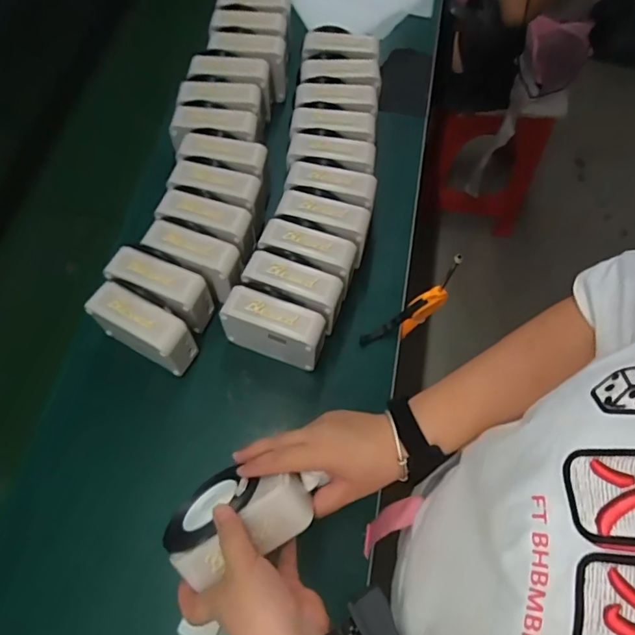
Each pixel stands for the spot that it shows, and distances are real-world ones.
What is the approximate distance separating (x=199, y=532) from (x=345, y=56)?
705 millimetres

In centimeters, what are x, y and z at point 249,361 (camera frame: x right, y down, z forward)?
(-9.1, 6.0, 64.8)

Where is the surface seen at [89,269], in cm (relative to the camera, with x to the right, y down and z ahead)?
(-34.2, -7.3, 72.2)

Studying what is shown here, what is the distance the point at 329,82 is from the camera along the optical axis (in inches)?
28.87

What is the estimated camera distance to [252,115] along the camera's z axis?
0.707 m

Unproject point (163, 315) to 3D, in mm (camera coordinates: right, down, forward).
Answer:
(-183, -2, 572)

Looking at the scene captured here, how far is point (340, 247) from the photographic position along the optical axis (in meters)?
0.618

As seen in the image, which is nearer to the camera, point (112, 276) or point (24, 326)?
point (112, 276)

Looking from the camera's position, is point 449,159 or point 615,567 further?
point 449,159

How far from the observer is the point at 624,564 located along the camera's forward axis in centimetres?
19.7

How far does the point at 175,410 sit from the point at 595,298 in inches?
21.53

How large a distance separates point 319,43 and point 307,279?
43.6 centimetres

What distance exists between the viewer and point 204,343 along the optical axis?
2.183ft

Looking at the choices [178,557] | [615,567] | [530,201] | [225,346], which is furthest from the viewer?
[530,201]

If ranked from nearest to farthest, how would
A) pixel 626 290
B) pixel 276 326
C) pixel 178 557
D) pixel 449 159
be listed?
1. pixel 626 290
2. pixel 178 557
3. pixel 276 326
4. pixel 449 159

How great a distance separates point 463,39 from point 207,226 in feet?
2.617

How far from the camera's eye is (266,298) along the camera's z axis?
23.03 inches

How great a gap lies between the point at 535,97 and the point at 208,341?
36.70 inches

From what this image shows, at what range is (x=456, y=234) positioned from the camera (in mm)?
1523

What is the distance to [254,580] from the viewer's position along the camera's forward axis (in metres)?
0.351

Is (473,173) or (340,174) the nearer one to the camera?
(340,174)

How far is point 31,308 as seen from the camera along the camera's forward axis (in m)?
0.691

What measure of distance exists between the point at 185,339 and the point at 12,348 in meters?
0.278
